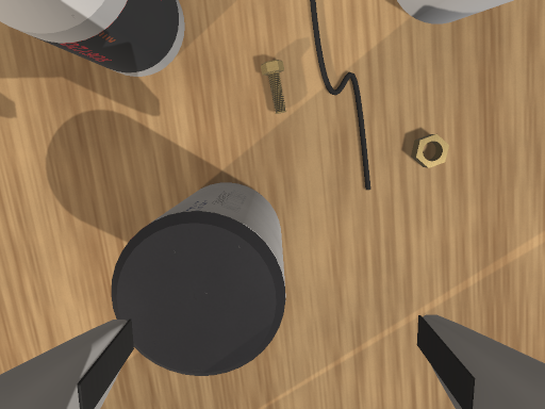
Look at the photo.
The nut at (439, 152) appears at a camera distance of 25cm.
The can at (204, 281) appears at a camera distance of 15cm.
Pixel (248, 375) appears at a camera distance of 28cm.
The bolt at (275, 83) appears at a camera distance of 24cm.
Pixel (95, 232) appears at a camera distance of 26cm.
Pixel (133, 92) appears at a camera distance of 25cm.
